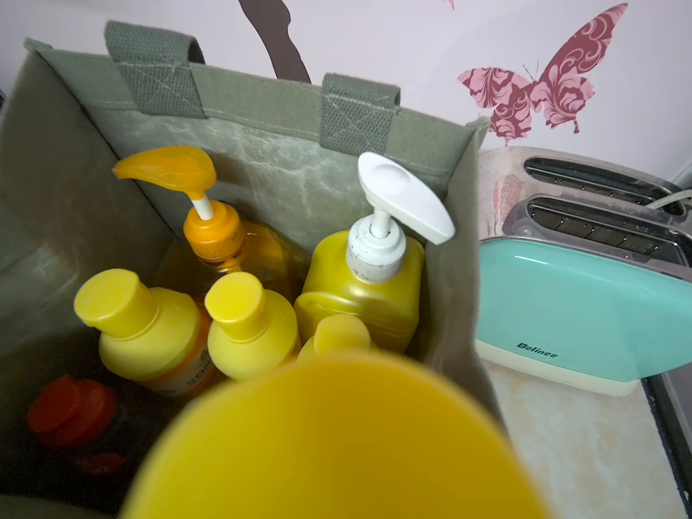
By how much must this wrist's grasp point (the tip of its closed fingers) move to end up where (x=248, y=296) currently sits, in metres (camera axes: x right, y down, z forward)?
(-0.058, -0.029, 0.064)

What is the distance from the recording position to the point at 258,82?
0.160m

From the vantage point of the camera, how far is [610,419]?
0.347 m

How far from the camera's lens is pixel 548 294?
26.1cm

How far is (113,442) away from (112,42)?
0.680ft

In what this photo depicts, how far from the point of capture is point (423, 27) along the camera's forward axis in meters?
0.350

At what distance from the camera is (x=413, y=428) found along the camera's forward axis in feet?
0.229

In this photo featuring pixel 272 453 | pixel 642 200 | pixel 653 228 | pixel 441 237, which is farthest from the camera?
pixel 642 200

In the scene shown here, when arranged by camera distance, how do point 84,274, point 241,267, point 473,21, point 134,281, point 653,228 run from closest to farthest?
point 134,281
point 84,274
point 241,267
point 653,228
point 473,21

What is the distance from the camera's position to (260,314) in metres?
0.165

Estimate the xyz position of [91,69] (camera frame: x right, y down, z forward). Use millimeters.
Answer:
(-139, -98, 163)

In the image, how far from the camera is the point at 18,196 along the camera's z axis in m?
0.151

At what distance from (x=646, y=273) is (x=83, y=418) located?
0.396 meters

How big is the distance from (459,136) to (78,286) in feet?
0.757

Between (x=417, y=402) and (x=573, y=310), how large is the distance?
10.76 inches

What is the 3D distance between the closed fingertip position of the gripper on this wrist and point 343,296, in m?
0.098

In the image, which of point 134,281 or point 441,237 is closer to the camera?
point 441,237

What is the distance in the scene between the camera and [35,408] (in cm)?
15.9

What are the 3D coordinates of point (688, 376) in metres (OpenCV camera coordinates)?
(0.483, 0.153, 0.391)

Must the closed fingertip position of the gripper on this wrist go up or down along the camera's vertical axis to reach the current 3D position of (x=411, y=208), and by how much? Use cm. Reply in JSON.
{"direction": "up", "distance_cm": 7.1}

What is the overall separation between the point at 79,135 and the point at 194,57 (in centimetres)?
8.4

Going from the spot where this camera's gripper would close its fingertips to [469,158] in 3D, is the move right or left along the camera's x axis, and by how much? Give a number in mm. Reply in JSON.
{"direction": "right", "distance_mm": 58}

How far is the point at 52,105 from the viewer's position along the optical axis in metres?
0.165

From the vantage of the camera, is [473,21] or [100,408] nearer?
[100,408]

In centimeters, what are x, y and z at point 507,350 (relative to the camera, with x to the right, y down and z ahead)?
(19.6, 10.2, 34.5)

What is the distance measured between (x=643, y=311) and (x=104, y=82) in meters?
0.423

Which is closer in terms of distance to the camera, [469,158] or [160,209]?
[469,158]
